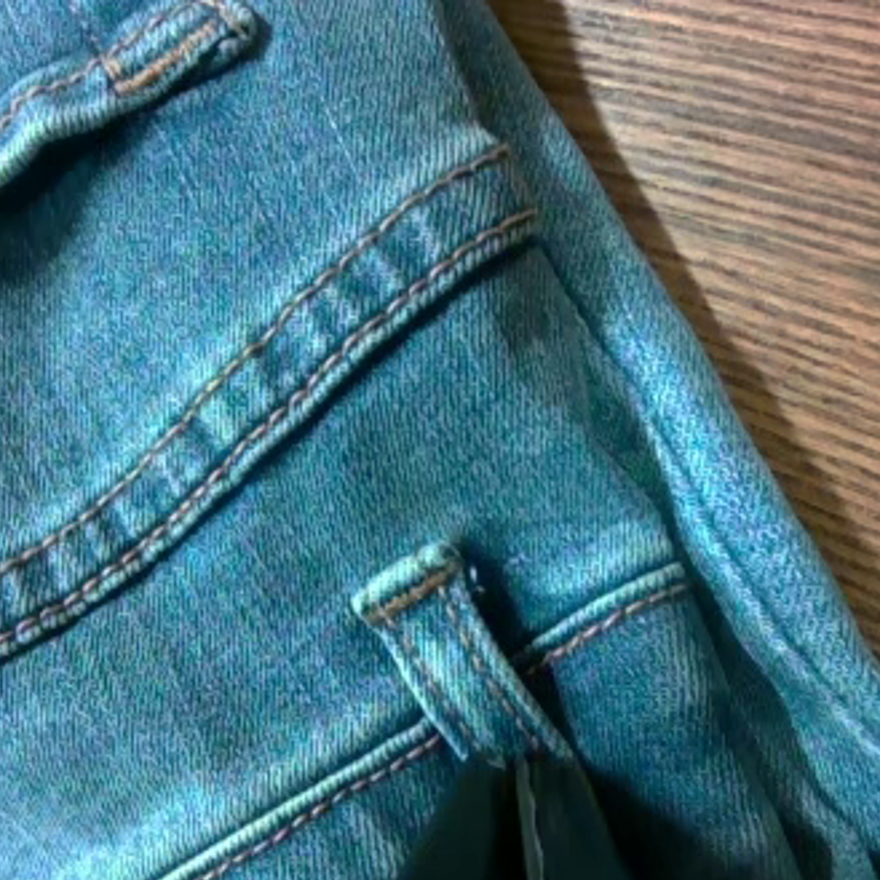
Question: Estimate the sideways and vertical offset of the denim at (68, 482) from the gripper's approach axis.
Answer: Left by 6.1 cm, then up by 2.1 cm.

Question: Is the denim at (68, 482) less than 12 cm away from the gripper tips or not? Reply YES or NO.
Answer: YES.

